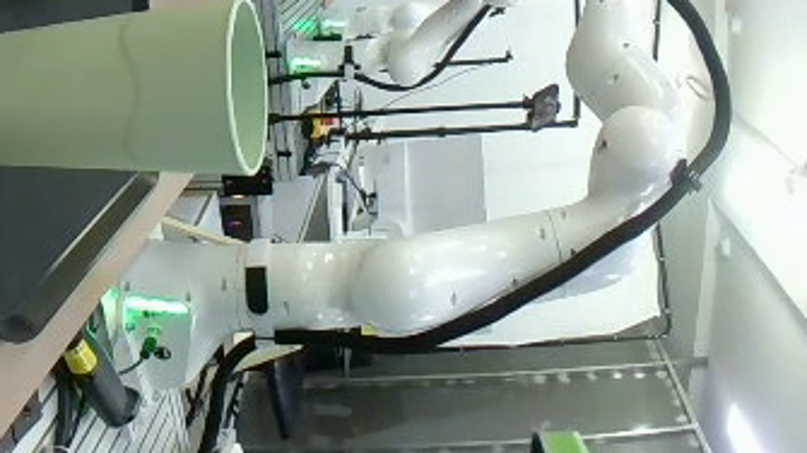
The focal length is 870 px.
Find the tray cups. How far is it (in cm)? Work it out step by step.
Pixel: (109, 80)
Endpoints: (93, 20), (116, 170)
Apparent size = sqrt((116 - 93)**2 + (170 - 20)**2) = 152 px
Actual size ~ 7.2 cm
Distance from the camera = focal length * actual size / apparent size = 870 * 7.2 / 152 = 41.2 cm
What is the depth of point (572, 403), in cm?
453.7
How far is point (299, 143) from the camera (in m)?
2.83
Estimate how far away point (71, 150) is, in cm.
40.4
